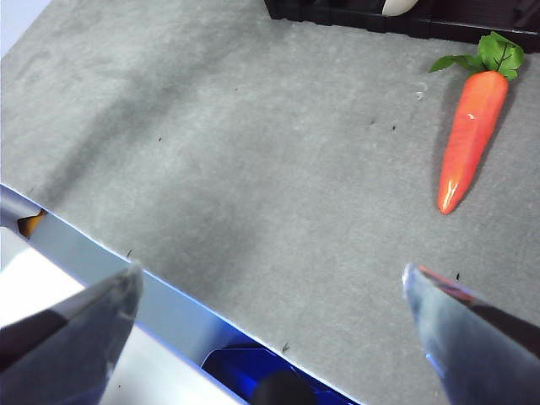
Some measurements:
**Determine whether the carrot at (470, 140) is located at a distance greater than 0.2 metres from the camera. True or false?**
true

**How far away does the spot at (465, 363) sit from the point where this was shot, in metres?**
roughly 0.101 metres

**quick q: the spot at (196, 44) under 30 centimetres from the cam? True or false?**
false

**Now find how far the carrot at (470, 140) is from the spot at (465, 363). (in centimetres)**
roughly 28.7 centimetres

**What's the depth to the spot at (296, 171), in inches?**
roughly 16.5 inches

